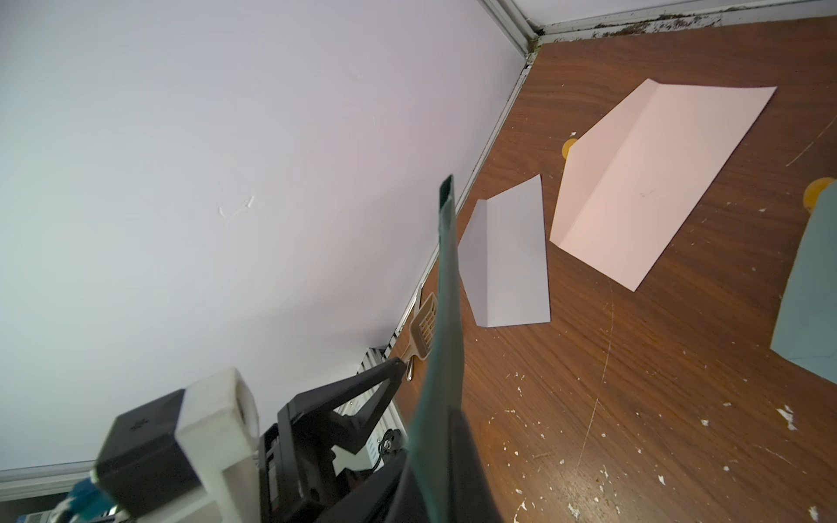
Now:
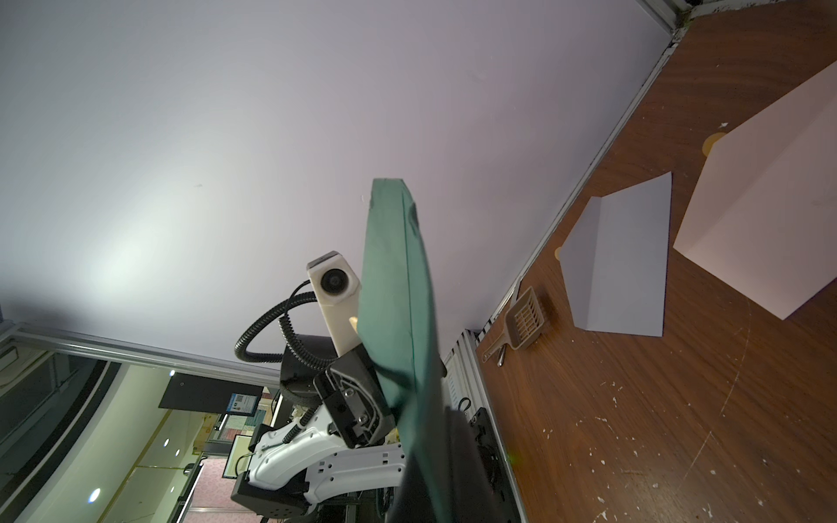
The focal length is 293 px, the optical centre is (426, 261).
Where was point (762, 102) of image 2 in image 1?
[597, 115]
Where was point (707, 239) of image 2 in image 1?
[574, 229]
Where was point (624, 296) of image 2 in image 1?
[515, 289]
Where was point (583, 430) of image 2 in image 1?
[496, 425]
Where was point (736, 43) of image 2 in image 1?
[573, 68]
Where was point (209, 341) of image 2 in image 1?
out of view
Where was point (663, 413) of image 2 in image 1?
[559, 392]
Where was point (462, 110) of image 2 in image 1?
[346, 110]
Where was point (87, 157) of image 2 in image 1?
out of view
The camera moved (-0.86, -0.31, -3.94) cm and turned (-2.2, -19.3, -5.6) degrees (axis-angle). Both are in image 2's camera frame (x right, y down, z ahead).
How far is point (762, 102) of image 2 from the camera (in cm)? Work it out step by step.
In image 1: (597, 115)
Lens distortion: small, but non-square pixels can throw off triangulation
Estimated depth ≈ 37.1 cm
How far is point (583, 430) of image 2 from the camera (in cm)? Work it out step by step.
In image 1: (496, 425)
Lens distortion: small, but non-square pixels can throw off triangulation
Estimated depth ≈ 43.1 cm
